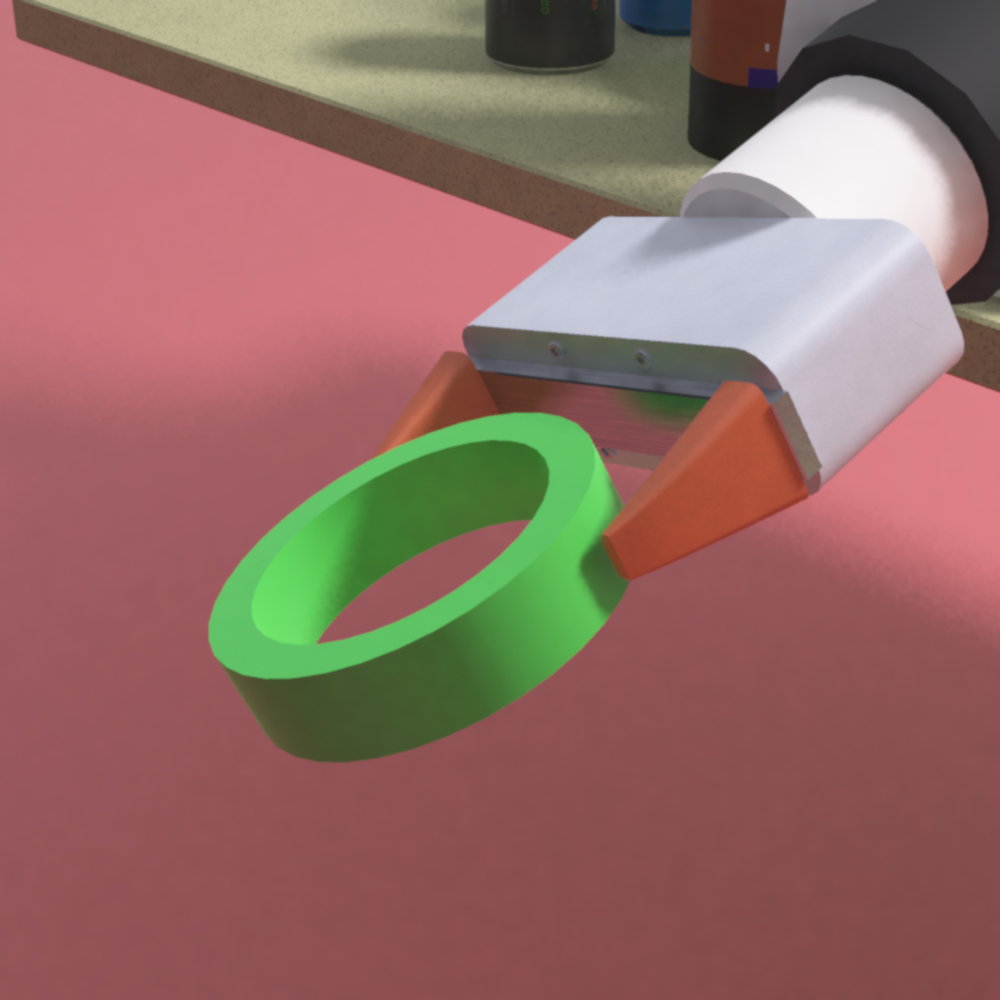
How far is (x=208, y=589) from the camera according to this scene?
6.365 feet

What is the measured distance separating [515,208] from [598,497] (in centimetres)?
58.1

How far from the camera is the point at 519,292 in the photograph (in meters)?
0.529

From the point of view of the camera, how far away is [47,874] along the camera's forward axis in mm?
1564

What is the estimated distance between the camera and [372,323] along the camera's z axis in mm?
2501

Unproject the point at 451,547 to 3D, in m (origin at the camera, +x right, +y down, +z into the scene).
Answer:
(-0.049, 0.048, 2.008)

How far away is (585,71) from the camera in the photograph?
1.126m

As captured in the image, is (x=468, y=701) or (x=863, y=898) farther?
(x=863, y=898)

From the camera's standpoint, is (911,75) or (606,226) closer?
(911,75)

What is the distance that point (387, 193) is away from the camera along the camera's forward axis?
9.566 ft

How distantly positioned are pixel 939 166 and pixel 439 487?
148 mm

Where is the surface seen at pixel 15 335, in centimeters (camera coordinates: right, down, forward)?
(-59.8, -20.3, 247.8)

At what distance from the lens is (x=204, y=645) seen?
72.92 inches

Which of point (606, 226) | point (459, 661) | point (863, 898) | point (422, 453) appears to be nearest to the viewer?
point (459, 661)

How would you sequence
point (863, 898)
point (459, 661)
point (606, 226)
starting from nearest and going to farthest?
point (459, 661)
point (606, 226)
point (863, 898)

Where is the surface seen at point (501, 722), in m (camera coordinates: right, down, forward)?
(0.001, 0.193, 1.739)

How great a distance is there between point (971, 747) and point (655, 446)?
1.292 meters

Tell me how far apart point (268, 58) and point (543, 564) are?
794mm

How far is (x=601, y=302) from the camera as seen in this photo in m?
0.498

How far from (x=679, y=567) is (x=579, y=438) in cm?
152.1

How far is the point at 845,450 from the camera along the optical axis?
45.1 centimetres

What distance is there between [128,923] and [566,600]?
1.164 metres

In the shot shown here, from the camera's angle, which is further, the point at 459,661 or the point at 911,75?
the point at 911,75
